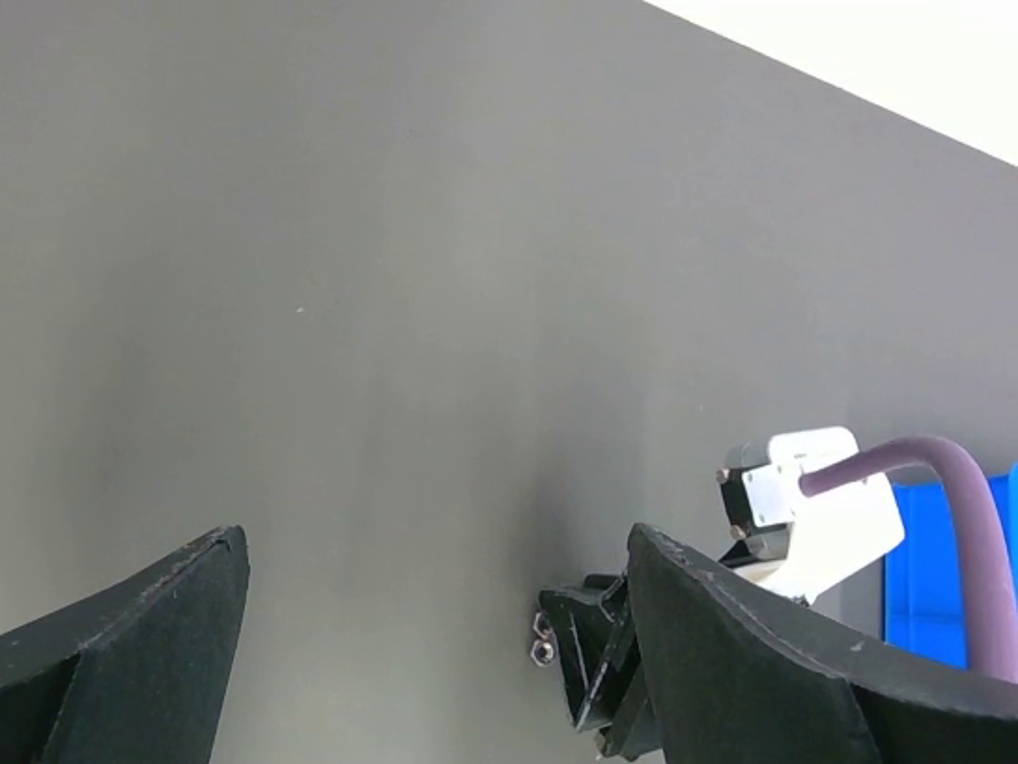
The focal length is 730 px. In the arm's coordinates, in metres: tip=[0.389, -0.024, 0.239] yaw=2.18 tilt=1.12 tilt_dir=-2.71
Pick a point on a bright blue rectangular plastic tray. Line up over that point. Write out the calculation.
Bright blue rectangular plastic tray: at (925, 611)
Going straight down, the gripper lands at: (286, 582)
Error right in the image ≈ 0.385 m
Error up in the image ≈ -0.014 m
Image right, in the arm's axes = (cos(yaw), sin(yaw)) = (cos(2.18), sin(2.18)) = (-0.572, 0.820)
Image up, in the arm's axes = (-sin(yaw), cos(yaw)) = (-0.820, -0.572)
Move = error right × image right + error up × image up = 0.385 × (-0.572, 0.820) + (-0.014) × (-0.820, -0.572) = (-0.209, 0.324) m
New position = tip + move = (0.389, -0.024) + (-0.209, 0.324) = (0.180, 0.300) m
Length of the move = √((-0.209)² + 0.324²) = 0.386 m
Already lined up (within 0.02 m)? 0.386 ≥ 0.02, so no
